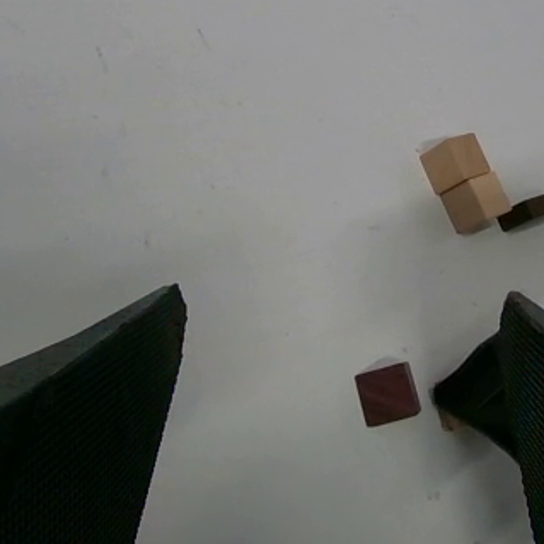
For a vector drawn from the dark brown cube located at (387, 393) to the flat dark brick located at (538, 208) in image coordinates, does its horizontal component point right or left? right
In the picture, if the dark brown cube located at (387, 393) slid a little to the left, would the sideways gap between the dark brown cube located at (387, 393) and the flat dark brick located at (538, 208) widen? yes
